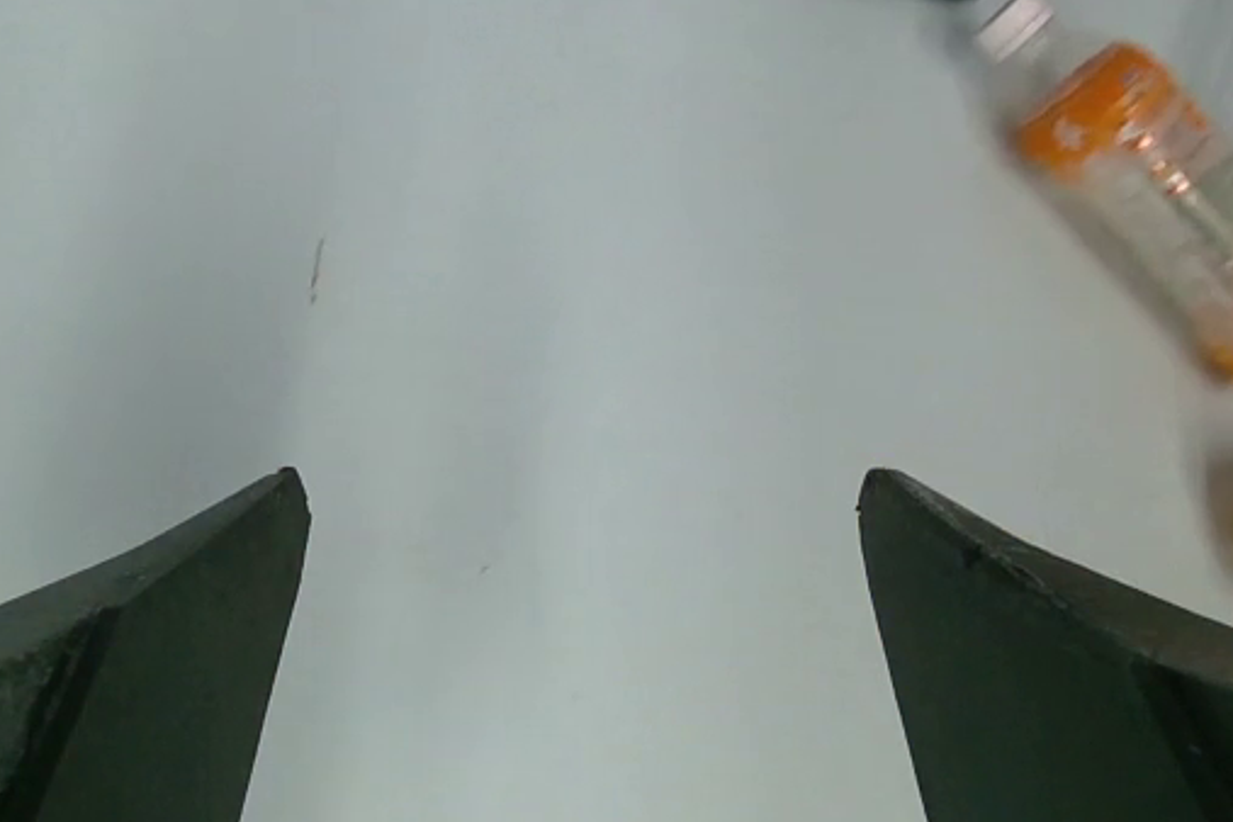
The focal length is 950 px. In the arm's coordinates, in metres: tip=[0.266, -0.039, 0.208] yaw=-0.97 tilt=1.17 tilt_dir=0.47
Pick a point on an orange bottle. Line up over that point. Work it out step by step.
Orange bottle: at (1100, 117)
Spot straight below the gripper: (432, 578)
Error right in the image: about 0.273 m
Error up in the image: about 0.193 m
Image right, in the arm's axes = (cos(yaw), sin(yaw)) = (cos(-0.97), sin(-0.97)) = (0.565, -0.825)
Image up, in the arm's axes = (-sin(yaw), cos(yaw)) = (0.825, 0.565)
Move = error right * image right + error up * image up = 0.273 * (0.565, -0.825) + 0.193 * (0.825, 0.565) = (0.313, -0.116) m
Target = tip + move = (0.266, -0.039) + (0.313, -0.116) = (0.579, -0.155) m
Distance to move = sqrt(0.313^2 + (-0.116)^2) = 0.334 m
Lined up to begin with (within 0.02 m)? 0.334 >= 0.02, so no
